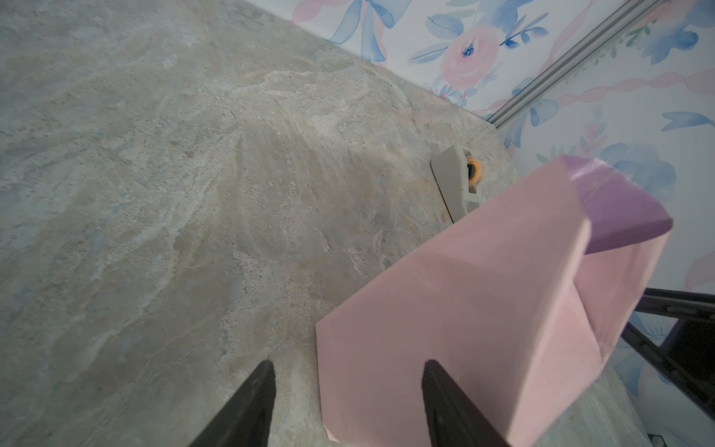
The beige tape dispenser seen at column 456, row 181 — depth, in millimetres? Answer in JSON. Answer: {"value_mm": 386}
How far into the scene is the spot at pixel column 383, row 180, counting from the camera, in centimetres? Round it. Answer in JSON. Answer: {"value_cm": 34}
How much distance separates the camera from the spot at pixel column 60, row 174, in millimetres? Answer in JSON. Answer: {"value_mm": 166}
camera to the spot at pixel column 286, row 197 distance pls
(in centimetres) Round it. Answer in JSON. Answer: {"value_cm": 25}
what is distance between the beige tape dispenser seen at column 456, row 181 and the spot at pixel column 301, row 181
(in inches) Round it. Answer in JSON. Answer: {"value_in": 10}
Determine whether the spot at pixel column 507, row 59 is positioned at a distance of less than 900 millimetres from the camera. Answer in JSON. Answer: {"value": true}
